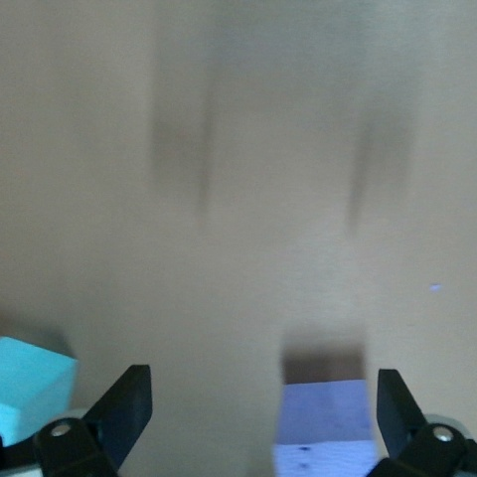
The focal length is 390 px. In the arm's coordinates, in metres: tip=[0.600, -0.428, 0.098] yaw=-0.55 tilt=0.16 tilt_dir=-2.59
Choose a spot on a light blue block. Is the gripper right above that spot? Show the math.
Light blue block: at (20, 382)
Going straight down, the gripper lands at: (285, 299)
Gap right in the image ~ -0.172 m
Gap up in the image ~ -0.045 m
Image right, in the arm's axes = (cos(yaw), sin(yaw)) = (cos(-0.55), sin(-0.55)) = (0.853, -0.523)
Image up, in the arm's axes = (-sin(yaw), cos(yaw)) = (0.523, 0.853)
Move = gap right * image right + gap up * image up = -0.172 * (0.853, -0.523) + (-0.045) * (0.523, 0.853) = (-0.170, 0.052) m
New position = tip + move = (0.600, -0.428) + (-0.170, 0.052) = (0.430, -0.376) m
Distance to move = sqrt((-0.170)**2 + 0.052**2) = 0.178 m
Lined up (within 0.02 m)? 0.178 >= 0.02, so no
